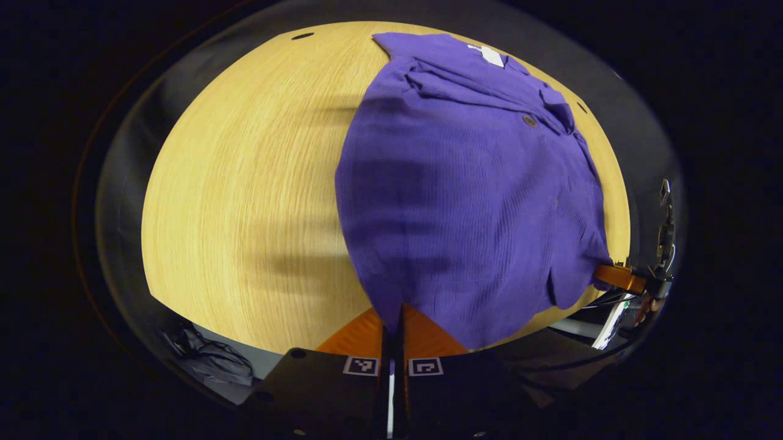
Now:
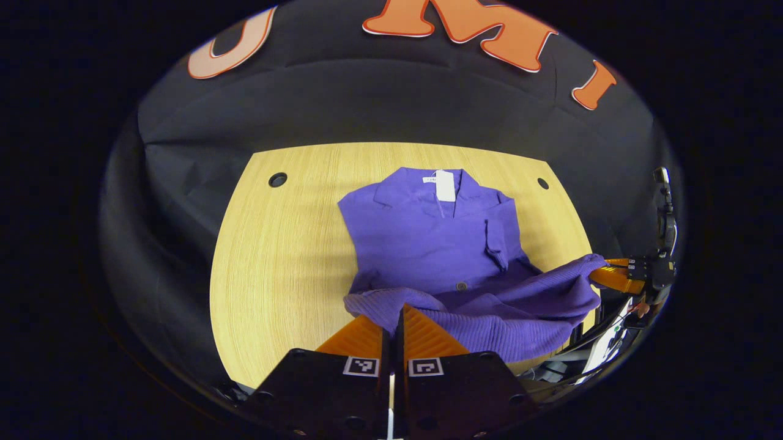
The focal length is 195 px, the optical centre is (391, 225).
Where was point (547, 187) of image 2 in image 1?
[586, 113]
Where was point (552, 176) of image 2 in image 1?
[589, 110]
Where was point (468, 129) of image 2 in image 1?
[513, 32]
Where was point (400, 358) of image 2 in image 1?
on the gripper
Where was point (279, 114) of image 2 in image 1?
out of view
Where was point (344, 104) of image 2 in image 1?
out of view
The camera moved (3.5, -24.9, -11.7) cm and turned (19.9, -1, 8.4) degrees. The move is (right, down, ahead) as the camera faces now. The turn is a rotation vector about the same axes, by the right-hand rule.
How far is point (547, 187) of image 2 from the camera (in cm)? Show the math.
Match in image 1: (586, 113)
Lens distortion: too large to triangulate
Depth by eye ≈ 53.9 cm
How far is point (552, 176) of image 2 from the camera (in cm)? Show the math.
Match in image 1: (589, 110)
Lens distortion: too large to triangulate
Depth by eye ≈ 57.1 cm
